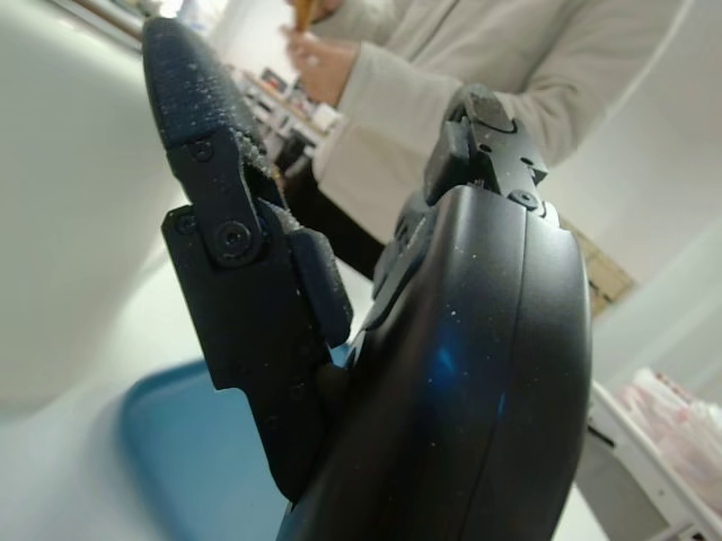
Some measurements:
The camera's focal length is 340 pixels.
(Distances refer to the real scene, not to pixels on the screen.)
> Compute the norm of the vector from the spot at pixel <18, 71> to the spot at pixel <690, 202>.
372.6cm.
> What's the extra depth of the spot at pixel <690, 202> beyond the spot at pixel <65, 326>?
241.8cm.
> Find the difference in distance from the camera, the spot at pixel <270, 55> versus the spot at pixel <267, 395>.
278.9cm.
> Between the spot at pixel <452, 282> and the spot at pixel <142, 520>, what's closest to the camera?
The spot at pixel <452, 282>.
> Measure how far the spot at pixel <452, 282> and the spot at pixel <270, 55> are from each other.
338.2cm.
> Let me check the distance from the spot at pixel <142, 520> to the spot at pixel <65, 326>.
10.1cm.
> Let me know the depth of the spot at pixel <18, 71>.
8.7cm.
